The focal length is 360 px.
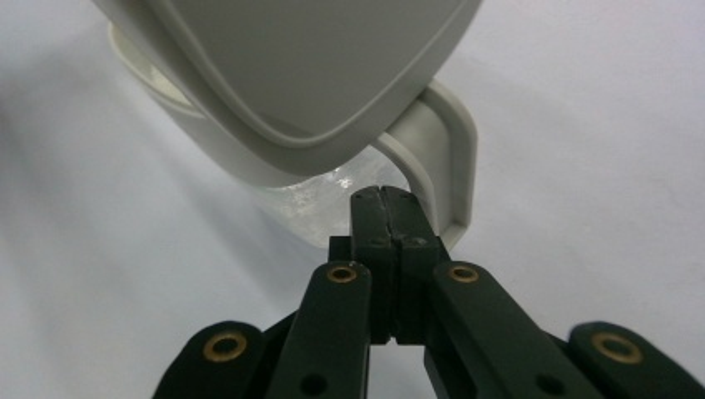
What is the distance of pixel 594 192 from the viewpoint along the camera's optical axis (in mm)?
159

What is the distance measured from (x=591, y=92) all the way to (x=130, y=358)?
0.260 m

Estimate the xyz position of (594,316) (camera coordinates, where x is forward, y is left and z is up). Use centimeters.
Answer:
(13.8, -9.4, -4.5)

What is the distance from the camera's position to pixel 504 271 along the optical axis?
0.500 feet

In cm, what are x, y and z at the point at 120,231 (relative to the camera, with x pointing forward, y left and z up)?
(20.1, 13.0, -1.8)

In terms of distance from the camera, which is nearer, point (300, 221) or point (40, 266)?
point (300, 221)

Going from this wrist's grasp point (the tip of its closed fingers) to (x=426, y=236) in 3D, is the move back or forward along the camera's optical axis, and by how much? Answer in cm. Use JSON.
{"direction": "back", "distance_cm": 2.9}

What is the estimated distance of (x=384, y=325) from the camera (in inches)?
3.16

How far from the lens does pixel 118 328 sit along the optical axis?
0.578 ft

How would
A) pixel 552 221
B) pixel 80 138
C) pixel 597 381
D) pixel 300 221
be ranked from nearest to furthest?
1. pixel 597 381
2. pixel 552 221
3. pixel 300 221
4. pixel 80 138

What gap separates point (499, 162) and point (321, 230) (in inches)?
3.64

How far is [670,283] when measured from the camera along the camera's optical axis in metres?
0.138

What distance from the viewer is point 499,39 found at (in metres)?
0.208

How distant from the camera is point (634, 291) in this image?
0.140 m

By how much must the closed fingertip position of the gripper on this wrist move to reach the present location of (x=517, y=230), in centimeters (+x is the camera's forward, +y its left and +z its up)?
(4.7, -6.4, -0.7)

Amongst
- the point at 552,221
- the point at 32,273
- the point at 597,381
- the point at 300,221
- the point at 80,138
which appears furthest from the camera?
the point at 80,138

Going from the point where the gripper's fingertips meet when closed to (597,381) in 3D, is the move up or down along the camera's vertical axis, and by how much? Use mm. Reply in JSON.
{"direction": "down", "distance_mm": 20}

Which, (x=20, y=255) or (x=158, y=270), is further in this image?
(x=20, y=255)

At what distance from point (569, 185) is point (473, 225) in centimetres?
4.7

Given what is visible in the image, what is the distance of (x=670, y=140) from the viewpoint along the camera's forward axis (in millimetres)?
162

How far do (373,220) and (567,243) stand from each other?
106 mm

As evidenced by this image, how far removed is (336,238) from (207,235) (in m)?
0.118

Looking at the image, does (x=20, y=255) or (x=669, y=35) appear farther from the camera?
(x=20, y=255)

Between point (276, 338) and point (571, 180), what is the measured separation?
15.5 cm

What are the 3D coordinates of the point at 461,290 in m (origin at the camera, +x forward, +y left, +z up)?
(0.067, -0.020, -0.017)

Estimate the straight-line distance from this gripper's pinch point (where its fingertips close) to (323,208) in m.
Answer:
0.071

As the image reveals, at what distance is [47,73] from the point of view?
0.279m
